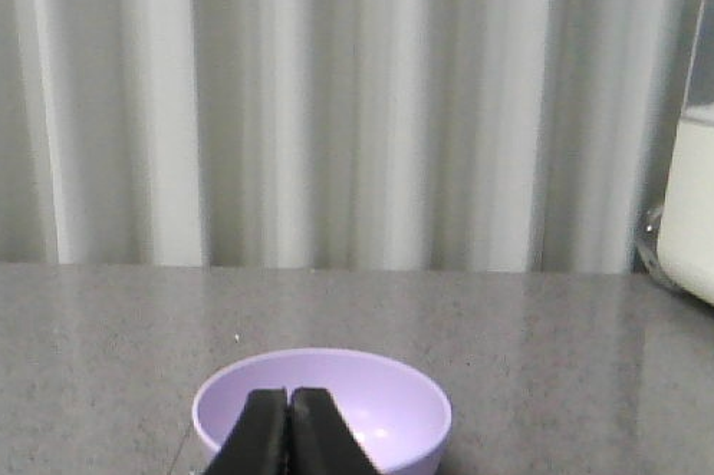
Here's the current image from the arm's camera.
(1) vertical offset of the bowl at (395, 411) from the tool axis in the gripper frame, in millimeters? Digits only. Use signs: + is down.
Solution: 152
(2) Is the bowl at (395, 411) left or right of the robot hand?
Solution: right
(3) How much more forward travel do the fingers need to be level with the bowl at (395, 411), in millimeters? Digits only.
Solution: 244
